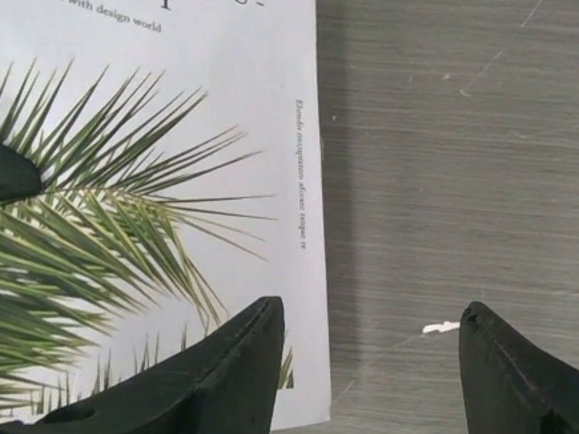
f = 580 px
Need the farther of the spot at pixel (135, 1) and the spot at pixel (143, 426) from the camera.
spot at pixel (135, 1)
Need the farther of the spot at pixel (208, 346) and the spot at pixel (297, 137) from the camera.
spot at pixel (297, 137)
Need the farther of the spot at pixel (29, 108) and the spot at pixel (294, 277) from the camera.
spot at pixel (294, 277)
